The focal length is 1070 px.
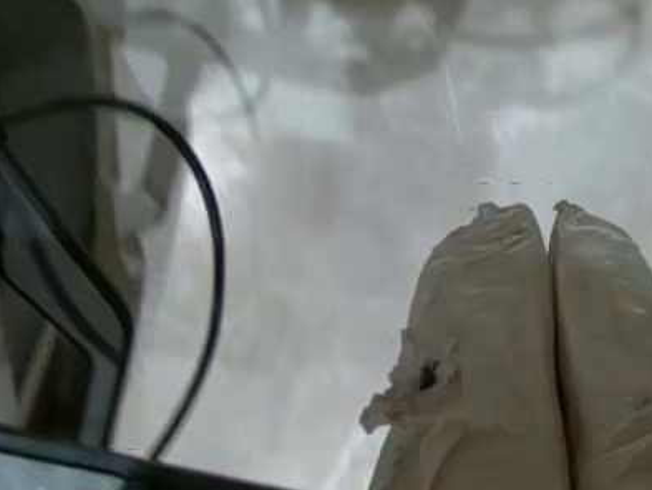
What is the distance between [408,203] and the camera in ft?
2.25

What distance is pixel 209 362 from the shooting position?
0.78 metres

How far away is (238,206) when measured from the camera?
69.4 centimetres

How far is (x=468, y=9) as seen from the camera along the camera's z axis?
604 mm

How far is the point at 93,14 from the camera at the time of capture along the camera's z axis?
0.62 metres

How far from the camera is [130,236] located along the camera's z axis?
0.71 m

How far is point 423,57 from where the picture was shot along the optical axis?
2.043 feet

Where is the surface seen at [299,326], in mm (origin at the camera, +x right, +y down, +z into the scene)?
(-17, 57, 755)

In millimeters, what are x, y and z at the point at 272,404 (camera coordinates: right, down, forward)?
(-38, 120, 807)

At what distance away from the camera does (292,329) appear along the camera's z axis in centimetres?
75.8

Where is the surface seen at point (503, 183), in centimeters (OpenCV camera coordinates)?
(11.4, -3.9, 67.6)

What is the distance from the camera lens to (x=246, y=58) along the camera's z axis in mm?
630
